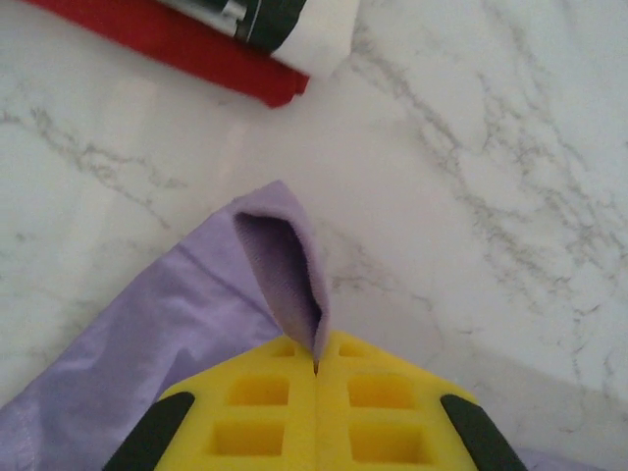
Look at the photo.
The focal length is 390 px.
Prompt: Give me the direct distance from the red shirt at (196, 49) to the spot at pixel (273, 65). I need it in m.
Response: 0.037 meters

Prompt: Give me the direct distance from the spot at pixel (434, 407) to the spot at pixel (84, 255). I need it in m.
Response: 0.192 meters

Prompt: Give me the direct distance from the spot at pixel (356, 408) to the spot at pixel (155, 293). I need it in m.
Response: 0.159 meters

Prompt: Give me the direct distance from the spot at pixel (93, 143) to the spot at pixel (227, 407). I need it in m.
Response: 0.182 meters

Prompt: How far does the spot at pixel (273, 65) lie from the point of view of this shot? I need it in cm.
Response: 19.1 centimeters

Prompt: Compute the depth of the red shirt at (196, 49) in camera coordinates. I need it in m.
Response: 0.182 meters

